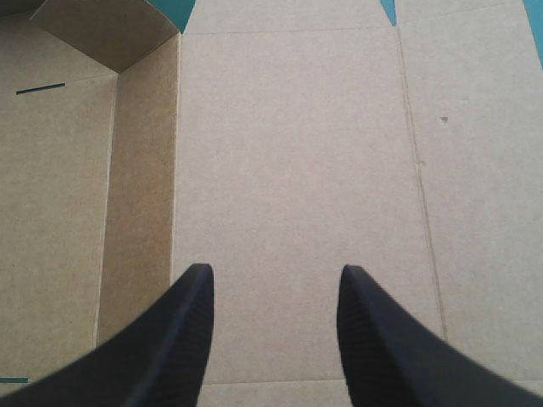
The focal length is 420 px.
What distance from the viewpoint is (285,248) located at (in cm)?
33.3

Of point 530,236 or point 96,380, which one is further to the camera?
point 530,236

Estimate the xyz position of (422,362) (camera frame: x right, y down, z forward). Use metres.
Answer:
(0.026, 0.027, 0.075)

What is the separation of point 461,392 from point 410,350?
1.4cm

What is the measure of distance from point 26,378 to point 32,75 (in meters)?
0.29

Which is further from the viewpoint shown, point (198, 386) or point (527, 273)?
point (527, 273)

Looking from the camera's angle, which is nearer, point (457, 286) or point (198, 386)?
point (198, 386)

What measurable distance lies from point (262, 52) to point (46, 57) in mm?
238

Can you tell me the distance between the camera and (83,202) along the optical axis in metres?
0.39

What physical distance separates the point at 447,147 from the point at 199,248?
21.1cm

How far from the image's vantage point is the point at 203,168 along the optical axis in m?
0.37

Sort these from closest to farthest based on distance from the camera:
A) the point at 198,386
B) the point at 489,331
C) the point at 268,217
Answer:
the point at 198,386 → the point at 489,331 → the point at 268,217

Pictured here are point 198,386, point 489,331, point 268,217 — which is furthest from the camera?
point 268,217

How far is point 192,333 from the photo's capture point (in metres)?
0.10

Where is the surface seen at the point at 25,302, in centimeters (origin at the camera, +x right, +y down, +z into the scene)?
(-21.4, 8.6, 37.6)

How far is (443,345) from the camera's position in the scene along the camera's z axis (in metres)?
0.08

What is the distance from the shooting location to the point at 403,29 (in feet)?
1.16

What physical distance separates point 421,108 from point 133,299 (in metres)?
0.28

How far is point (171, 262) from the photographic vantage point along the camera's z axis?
34.8cm

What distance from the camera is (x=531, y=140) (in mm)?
309

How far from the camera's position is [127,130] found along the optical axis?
39.2cm

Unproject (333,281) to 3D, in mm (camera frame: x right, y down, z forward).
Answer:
(46, 58, 318)

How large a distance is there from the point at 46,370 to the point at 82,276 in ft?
0.26
